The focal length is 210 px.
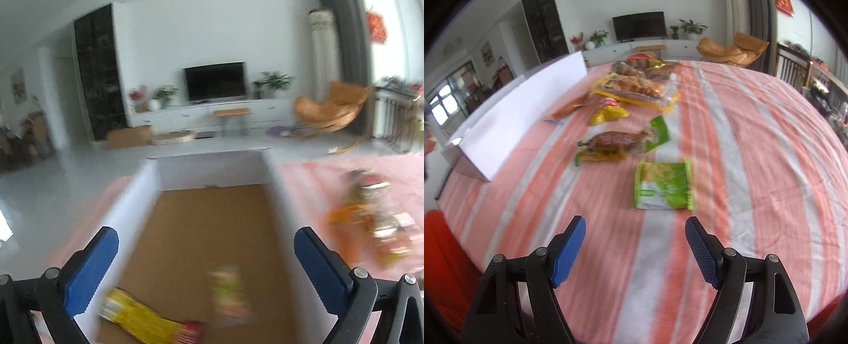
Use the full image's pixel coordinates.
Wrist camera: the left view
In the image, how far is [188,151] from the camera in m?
2.378

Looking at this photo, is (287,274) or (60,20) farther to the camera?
(60,20)

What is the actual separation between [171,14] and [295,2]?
1.837 metres

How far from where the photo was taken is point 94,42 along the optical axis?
236.4cm

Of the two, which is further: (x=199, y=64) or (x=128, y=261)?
(x=199, y=64)

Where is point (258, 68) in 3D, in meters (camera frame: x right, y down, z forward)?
(0.669, -1.446, 2.615)

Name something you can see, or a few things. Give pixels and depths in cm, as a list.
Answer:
- white box (134, 190): 41.9 cm
- TV (215, 81): 272.9 cm
- orange chair (331, 108): 175.9 cm

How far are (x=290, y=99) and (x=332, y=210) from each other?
2.627 metres

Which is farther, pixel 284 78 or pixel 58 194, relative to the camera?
pixel 284 78

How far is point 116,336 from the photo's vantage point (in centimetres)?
19.5

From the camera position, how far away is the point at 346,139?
209.5 cm

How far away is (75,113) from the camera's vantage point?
3.452 m

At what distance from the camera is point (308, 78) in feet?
8.461

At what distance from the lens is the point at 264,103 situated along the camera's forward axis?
2.624m

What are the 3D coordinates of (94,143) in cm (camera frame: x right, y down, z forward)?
(-206.6, -49.8, 322.9)

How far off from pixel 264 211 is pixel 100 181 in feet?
6.667

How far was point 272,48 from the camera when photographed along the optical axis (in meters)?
2.472

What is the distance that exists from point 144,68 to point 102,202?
9.219 ft
